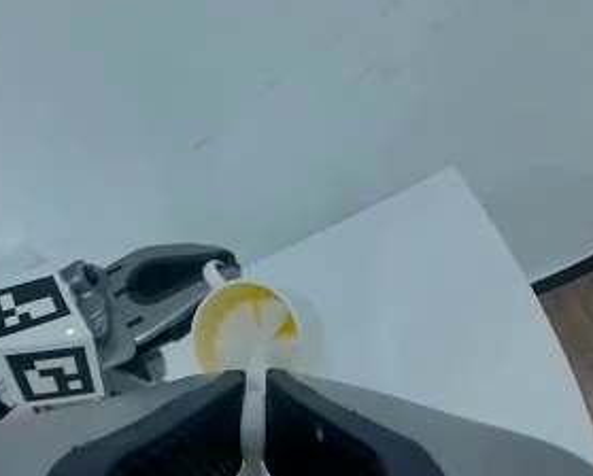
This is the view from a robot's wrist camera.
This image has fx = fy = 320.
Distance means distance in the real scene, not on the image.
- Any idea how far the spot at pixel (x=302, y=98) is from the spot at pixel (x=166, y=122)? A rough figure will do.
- I get 38cm.
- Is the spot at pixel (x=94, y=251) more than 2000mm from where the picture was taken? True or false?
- false
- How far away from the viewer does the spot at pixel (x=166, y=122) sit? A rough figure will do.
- Maybe 82cm.
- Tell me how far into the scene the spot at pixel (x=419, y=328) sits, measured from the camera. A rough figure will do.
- It's about 41cm away.
